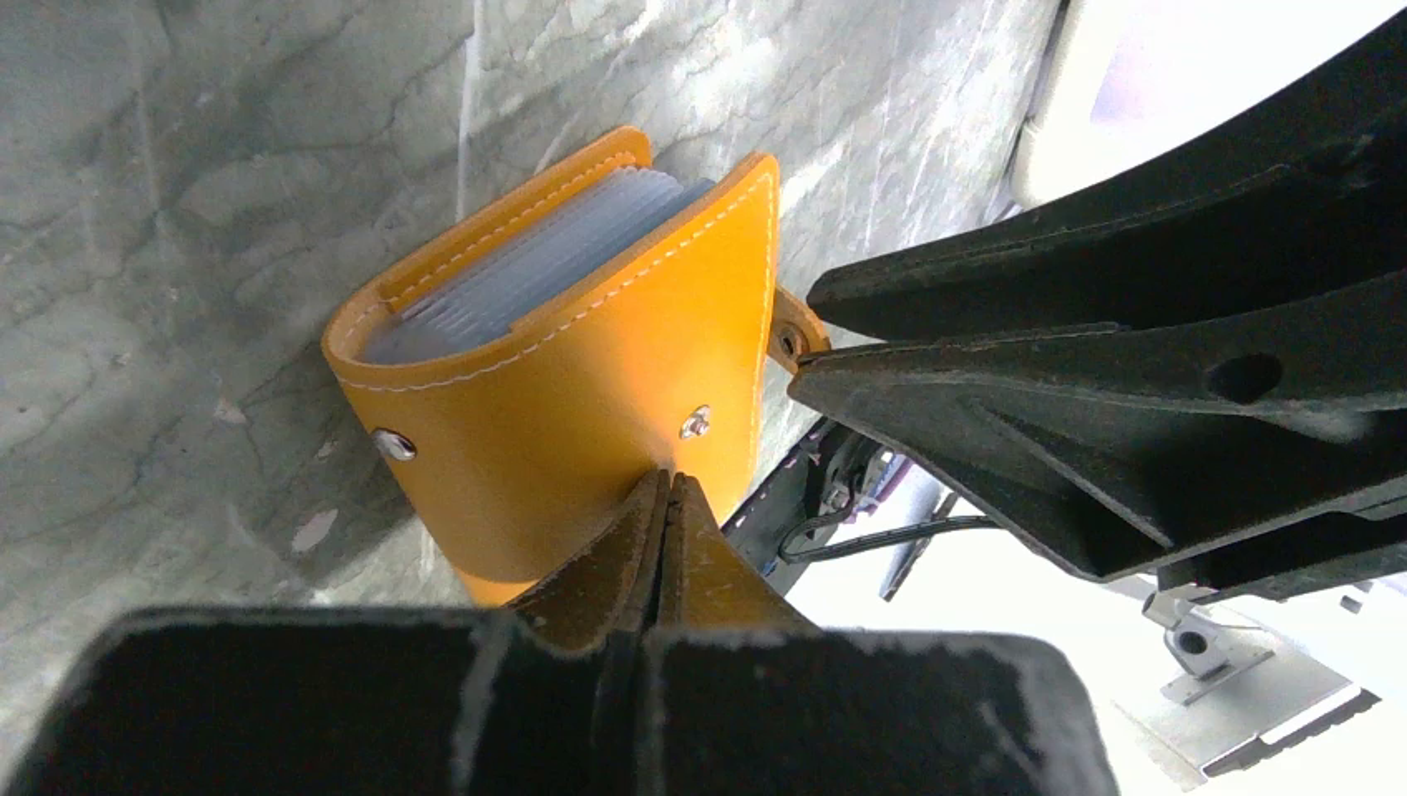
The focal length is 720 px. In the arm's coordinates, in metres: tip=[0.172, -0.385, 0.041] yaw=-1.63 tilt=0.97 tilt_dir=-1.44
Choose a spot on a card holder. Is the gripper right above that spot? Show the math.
Card holder: pixel (525, 427)
Going straight down, the gripper lands at: (565, 427)
Offset right in the image ≈ -0.030 m
Offset up in the image ≈ 0.038 m
Image right, in the arm's axes = (cos(yaw), sin(yaw)) = (cos(-1.63), sin(-1.63)) = (-0.059, -0.998)
Image up, in the arm's axes = (-sin(yaw), cos(yaw)) = (0.998, -0.059)
Move = offset right × image right + offset up × image up = -0.030 × (-0.059, -0.998) + 0.038 × (0.998, -0.059) = (0.040, 0.028) m
Target = tip + move = (0.172, -0.385) + (0.040, 0.028) = (0.212, -0.357) m
Length of the move = √(0.040² + 0.028²) = 0.049 m
Lined up (within 0.02 m)? 0.049 ≥ 0.02, so no
